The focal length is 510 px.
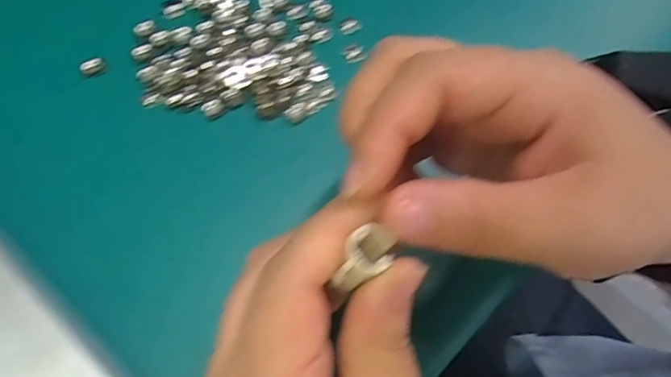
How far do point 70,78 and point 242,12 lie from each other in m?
0.09

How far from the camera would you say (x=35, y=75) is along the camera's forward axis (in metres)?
0.24

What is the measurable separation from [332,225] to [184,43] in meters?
0.16

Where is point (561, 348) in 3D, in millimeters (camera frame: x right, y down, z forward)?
(146, 103, 330)

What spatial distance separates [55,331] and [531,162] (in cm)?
16.9

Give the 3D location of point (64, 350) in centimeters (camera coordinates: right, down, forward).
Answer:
(-9.4, 5.6, 17.8)

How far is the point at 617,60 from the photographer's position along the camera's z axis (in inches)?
7.65

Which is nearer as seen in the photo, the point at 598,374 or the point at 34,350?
the point at 34,350

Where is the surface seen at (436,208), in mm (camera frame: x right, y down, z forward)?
(29, 6, 145)

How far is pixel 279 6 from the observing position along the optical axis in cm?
26.8

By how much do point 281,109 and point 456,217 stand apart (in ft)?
0.42

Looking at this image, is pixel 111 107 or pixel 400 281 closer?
pixel 400 281

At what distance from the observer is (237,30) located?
0.26m

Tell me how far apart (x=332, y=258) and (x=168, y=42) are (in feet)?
0.56

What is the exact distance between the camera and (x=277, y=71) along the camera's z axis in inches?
9.84

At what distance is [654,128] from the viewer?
0.16 metres

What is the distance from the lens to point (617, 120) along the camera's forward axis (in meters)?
0.15

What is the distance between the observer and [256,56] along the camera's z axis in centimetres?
24.9

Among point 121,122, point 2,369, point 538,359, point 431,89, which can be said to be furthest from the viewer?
point 538,359

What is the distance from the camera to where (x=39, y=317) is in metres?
0.18

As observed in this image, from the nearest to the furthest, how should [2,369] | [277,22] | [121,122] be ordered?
[2,369] < [121,122] < [277,22]

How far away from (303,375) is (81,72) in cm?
19.4

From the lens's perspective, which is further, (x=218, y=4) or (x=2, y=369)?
(x=218, y=4)
